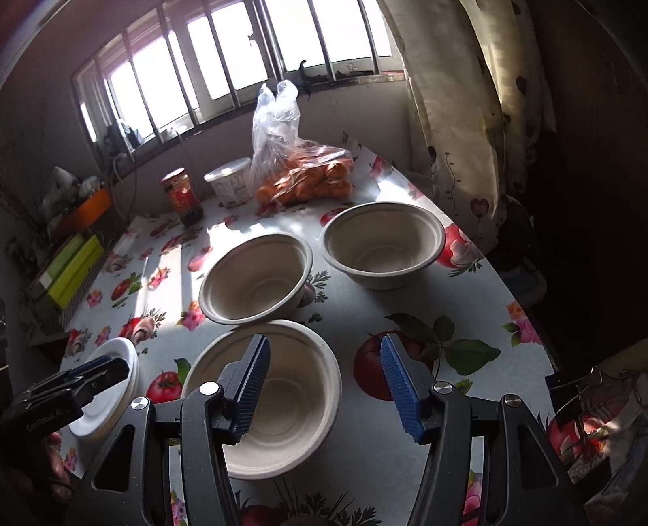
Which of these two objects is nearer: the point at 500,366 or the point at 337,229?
the point at 500,366

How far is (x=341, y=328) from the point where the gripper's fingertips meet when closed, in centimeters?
11.2

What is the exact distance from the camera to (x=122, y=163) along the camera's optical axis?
23.37 inches

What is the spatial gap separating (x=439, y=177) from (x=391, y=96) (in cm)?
33.8

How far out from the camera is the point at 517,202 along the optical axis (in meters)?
0.538

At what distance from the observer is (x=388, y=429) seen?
0.159 m

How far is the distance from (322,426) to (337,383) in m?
0.031

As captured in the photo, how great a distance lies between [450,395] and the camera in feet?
0.225

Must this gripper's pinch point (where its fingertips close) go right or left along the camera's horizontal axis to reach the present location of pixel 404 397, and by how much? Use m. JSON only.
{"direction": "right", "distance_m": 0.028}

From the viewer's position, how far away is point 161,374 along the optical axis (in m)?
0.239

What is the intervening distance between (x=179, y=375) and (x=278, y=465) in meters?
0.181

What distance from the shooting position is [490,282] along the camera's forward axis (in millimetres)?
222

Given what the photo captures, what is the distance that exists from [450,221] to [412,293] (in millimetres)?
123

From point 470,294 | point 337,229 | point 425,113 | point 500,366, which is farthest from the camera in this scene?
point 425,113

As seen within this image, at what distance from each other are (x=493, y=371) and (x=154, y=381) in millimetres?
360

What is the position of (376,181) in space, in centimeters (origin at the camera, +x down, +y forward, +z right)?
(-17.9, 44.6, 10.1)

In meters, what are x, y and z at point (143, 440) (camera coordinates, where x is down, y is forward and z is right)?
(0.047, 0.045, -0.051)

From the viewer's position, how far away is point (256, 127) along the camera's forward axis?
411 mm

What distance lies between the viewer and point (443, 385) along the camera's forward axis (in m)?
0.074

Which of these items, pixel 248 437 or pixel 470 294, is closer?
pixel 248 437

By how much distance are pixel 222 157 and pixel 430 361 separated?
744 mm

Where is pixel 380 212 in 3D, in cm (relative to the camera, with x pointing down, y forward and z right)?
(-7.8, 29.5, 7.0)

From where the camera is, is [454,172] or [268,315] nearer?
[268,315]

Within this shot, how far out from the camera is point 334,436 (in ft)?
0.536

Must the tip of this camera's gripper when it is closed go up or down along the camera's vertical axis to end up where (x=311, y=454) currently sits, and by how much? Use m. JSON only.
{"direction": "down", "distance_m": 0.069}

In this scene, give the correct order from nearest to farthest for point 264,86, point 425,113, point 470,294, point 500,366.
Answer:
point 500,366 < point 470,294 < point 264,86 < point 425,113

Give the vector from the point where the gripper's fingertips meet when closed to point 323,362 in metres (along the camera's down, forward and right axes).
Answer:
(0.026, 0.041, -0.001)
